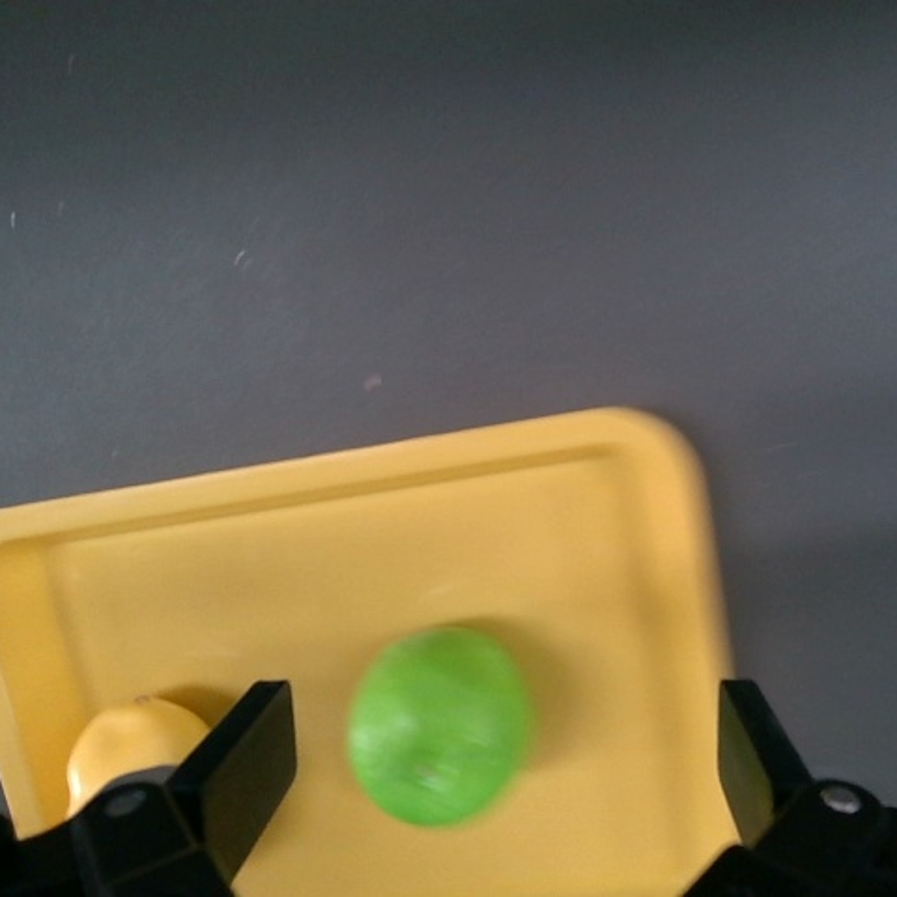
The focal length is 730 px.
Which side edge of the image, right or left, would the potato reach first if pushed sideways along the shortest route out?
=> left
To shrink the gap between the potato and the apple, which way in the picture should the potato be slid, left or right?
=> right
